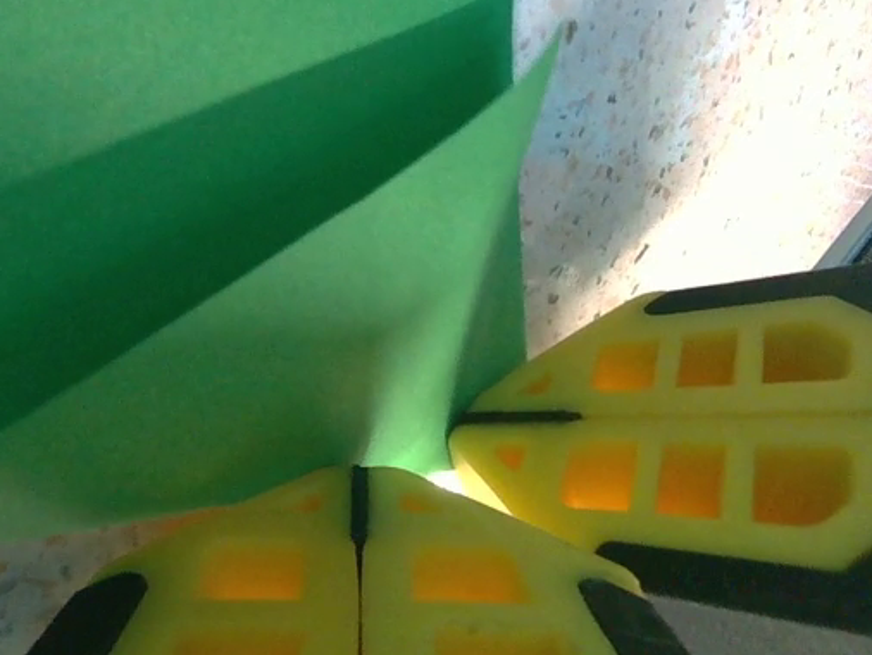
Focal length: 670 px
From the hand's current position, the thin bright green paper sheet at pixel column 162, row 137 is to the left.
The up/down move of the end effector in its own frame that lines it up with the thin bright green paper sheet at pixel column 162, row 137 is 5.6 centimeters up.
